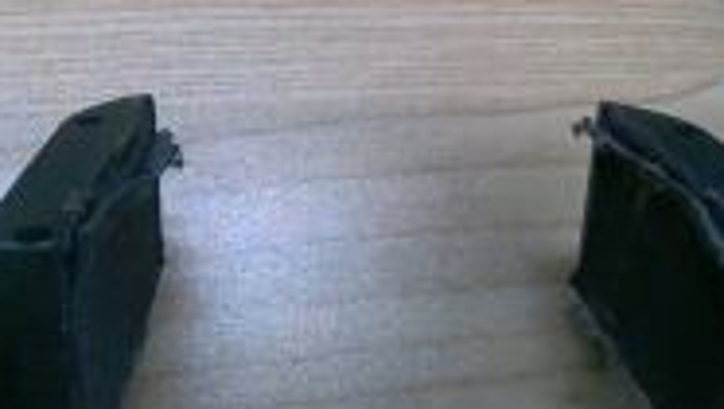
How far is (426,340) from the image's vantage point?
0.364 feet

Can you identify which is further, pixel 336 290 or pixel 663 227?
pixel 336 290

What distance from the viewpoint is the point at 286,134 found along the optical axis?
4.75 inches

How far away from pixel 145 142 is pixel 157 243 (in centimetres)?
2.0

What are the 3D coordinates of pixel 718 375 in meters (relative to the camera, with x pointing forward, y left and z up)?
(0.077, -0.030, -0.015)

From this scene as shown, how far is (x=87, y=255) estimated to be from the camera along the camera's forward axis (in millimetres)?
69

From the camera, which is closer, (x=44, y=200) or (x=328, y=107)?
(x=44, y=200)

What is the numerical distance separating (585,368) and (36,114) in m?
0.081

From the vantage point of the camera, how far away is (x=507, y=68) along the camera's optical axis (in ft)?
0.431

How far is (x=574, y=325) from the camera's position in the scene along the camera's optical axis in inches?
4.53

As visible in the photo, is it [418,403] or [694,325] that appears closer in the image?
[694,325]

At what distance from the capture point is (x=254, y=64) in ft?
0.411

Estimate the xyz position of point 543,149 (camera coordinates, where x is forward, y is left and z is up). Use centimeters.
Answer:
(12.6, -2.6, 0.8)

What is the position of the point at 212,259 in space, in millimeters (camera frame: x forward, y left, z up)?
(111, 20, -7)

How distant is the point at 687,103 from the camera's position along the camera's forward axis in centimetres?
13.4

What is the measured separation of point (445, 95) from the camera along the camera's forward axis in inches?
5.02

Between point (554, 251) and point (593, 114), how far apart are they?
0.080 ft

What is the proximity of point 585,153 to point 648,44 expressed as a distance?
25 mm

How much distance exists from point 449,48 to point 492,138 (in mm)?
16

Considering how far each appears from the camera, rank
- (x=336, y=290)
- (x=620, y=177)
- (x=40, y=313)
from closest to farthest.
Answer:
1. (x=40, y=313)
2. (x=620, y=177)
3. (x=336, y=290)

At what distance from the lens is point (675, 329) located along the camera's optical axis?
83 millimetres

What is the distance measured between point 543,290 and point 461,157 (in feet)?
0.071

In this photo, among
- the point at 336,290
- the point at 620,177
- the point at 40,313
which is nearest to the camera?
the point at 40,313
